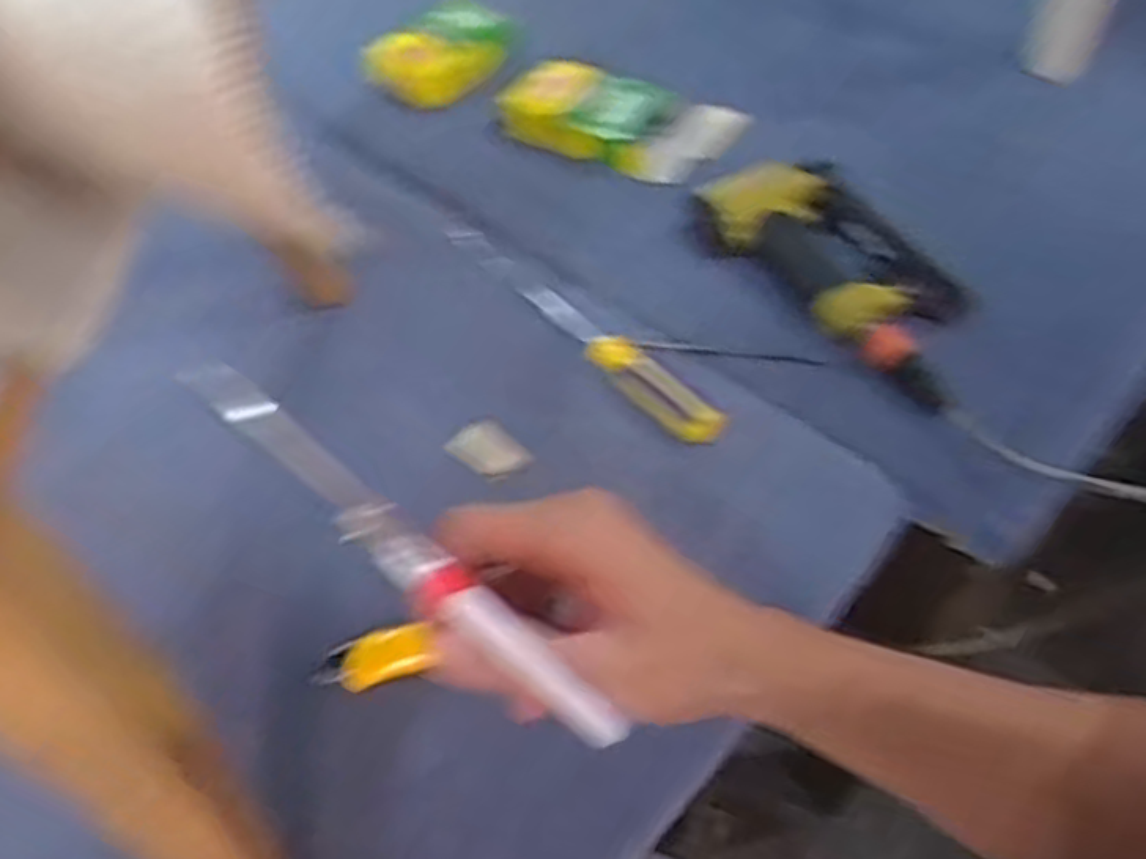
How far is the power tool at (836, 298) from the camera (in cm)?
79.5
